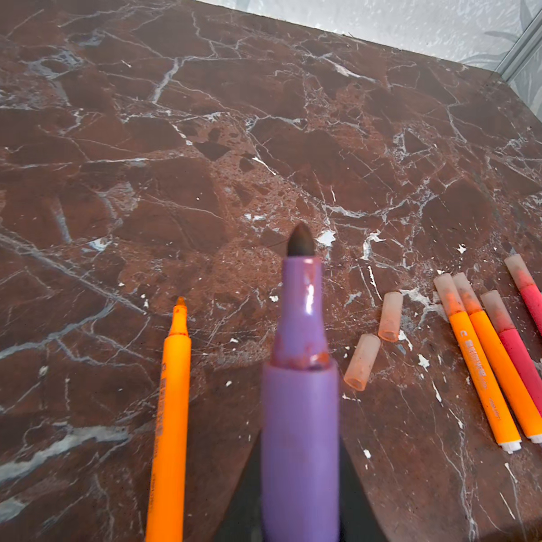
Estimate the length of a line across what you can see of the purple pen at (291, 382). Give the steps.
Physical span ≈ 1.4 cm
Edges: (262, 383), (338, 382)
Span in the image = sqrt((338 - 262)^2 + (383 - 382)^2) = 76 px
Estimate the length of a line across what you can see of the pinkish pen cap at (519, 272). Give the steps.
Physical span ≈ 3.3 cm
Edges: (511, 256), (526, 285)
Span in the image = sqrt((526 - 511)^2 + (285 - 256)^2) = 33 px
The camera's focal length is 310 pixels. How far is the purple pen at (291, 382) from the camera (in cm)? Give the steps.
Depth = focal length * physical span / span in the image = 310 * 1.4 / 76 = 5.7 cm
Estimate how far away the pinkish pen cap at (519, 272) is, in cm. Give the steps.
Depth = focal length * physical span / span in the image = 310 * 3.3 / 33 = 31.0 cm
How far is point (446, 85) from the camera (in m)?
0.53
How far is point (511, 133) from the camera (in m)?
0.52
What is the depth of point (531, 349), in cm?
28.6
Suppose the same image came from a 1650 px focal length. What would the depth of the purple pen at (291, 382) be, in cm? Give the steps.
Depth = focal length * physical span / span in the image = 1650 * 1.4 / 76 = 30.4 cm
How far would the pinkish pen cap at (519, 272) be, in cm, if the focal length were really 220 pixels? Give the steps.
Depth = focal length * physical span / span in the image = 220 * 3.3 / 33 = 22.0 cm
